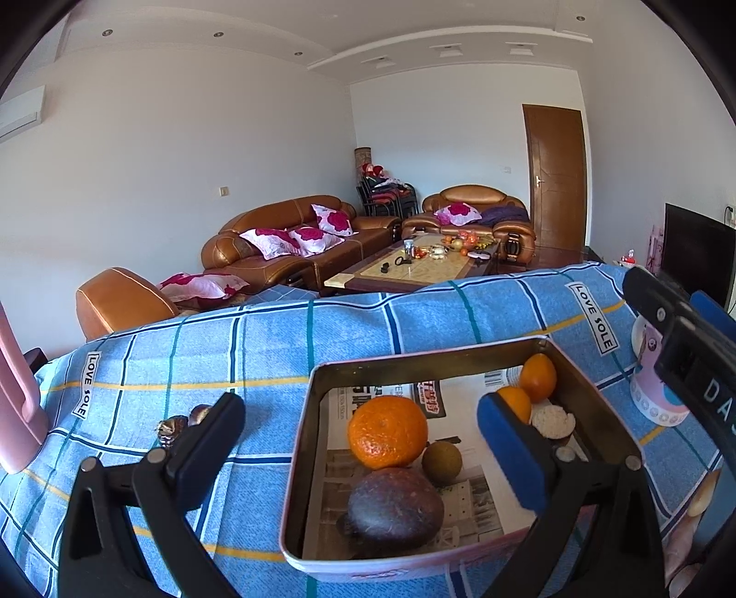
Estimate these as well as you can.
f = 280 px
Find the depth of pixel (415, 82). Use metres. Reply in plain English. Along the camera's viewing axis, pixel (415, 82) is 3.11 m out.
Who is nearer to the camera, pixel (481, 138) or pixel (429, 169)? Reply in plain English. Comparing pixel (481, 138) and pixel (429, 169), the smaller distance from the camera belongs to pixel (481, 138).
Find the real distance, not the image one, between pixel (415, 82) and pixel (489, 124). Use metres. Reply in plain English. In the real scene, pixel (415, 82) and pixel (489, 124) are separated by 1.30 m, point to point.
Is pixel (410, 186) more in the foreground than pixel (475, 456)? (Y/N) N
